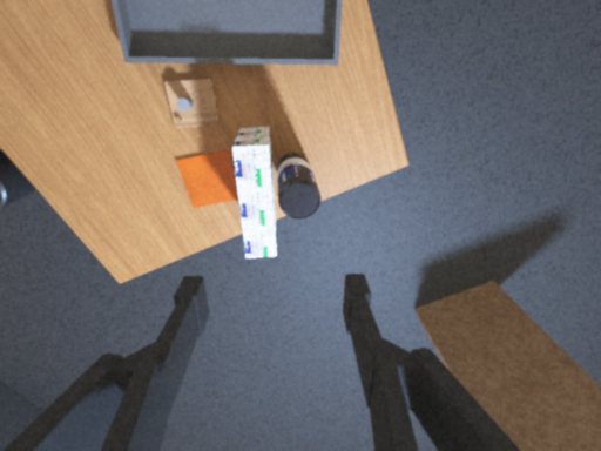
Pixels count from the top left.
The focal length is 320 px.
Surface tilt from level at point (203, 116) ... 0°
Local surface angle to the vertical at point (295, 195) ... 90°
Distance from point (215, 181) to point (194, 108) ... 111mm
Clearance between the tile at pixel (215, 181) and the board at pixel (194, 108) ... 39mm
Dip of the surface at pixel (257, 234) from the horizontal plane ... 0°
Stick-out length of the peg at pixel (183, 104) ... 25mm
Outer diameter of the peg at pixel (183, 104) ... 16mm
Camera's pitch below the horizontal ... 62°
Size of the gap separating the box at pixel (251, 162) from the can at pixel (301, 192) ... 7mm
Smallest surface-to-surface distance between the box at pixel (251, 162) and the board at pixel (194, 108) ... 30mm
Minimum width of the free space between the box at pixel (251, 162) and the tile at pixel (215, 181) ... 11mm
